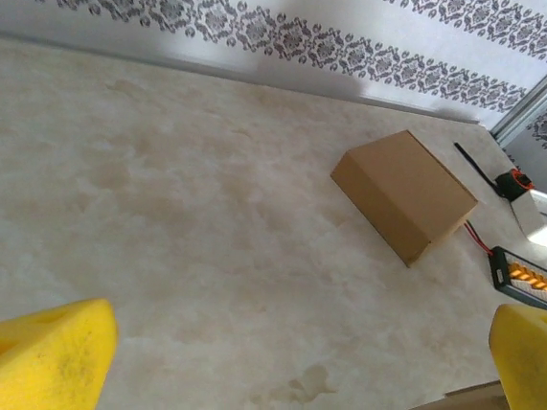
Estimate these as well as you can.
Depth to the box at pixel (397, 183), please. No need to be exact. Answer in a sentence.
The depth of the box at pixel (397, 183) is 48 centimeters.
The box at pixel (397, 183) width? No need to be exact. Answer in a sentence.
The span of the box at pixel (397, 183) from edge to edge is 15 centimeters.
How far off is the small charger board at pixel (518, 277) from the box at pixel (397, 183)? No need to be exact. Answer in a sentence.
A string stretched from the box at pixel (397, 183) to the small charger board at pixel (518, 277) would measure 22 centimeters.
